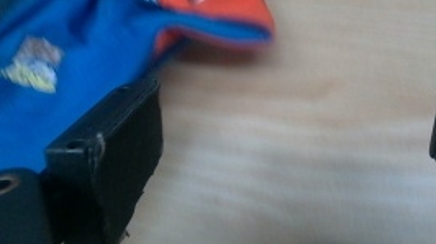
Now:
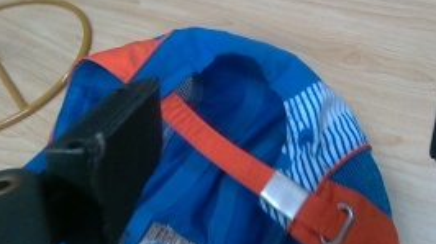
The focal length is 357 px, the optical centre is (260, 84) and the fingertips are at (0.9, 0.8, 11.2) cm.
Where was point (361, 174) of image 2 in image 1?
out of view
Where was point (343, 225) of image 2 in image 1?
out of view
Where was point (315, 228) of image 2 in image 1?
out of view
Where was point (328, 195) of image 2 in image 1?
out of view
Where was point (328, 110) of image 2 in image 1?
out of view
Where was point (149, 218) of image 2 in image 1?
[22, 33]
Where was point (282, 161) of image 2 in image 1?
out of view
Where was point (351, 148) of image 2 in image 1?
out of view
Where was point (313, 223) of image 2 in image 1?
out of view
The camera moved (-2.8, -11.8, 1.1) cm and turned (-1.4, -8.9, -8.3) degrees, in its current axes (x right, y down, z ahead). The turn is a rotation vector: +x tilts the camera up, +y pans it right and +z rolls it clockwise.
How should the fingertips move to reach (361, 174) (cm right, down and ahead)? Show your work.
Match in image 1: out of view, so can't triangulate
Depth by eye ≈ 17.6 cm
Right of the camera = (x - centre x) × depth / focal length = (361 - 260) × 17.6 / 357 = 5.0 cm
Down from the camera = (y - centre y) × depth / focal length = (174 - 84) × 17.6 / 357 = 4.4 cm
Offset = (right, down, depth) - fingertips = (5.0, 4.4, 17.6) - (0.9, 0.8, 11.2) = (4.1, 3.6, 6.4) cm
If I closed now, would that point be between the fingertips? no
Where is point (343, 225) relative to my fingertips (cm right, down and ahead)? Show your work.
Match in image 1: out of view, so can't triangulate
Depth by eye ≈ 15.9 cm
Right of the camera = (x - centre x) × depth / focal length = (343 - 260) × 15.9 / 357 = 3.7 cm
Down from the camera = (y - centre y) × depth / focal length = (225 - 84) × 15.9 / 357 = 6.3 cm
Offset = (right, down, depth) - fingertips = (3.7, 6.3, 15.9) - (0.9, 0.8, 11.2) = (2.8, 5.5, 4.7) cm
If I closed now, would that point be between the fingertips? no
